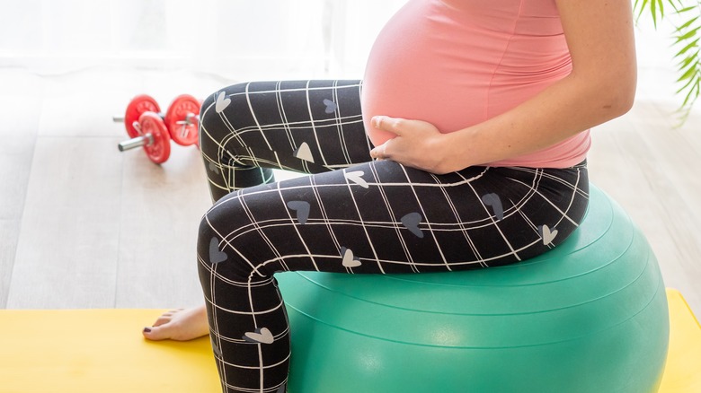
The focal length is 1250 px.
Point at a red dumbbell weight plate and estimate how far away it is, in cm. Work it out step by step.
Position in the image: (183, 119)
Edges: (183, 145), (184, 94)
Span in pixels = √((184 - 183)² + (145 - 94)²) = 51 px
Actual span ≈ 15.5 cm
Distance from the camera = focal length × actual span / span in pixels = 1250 × 15.5 / 51 = 379.9 cm
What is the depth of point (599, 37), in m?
2.154
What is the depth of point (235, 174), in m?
2.696
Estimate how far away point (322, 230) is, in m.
2.332
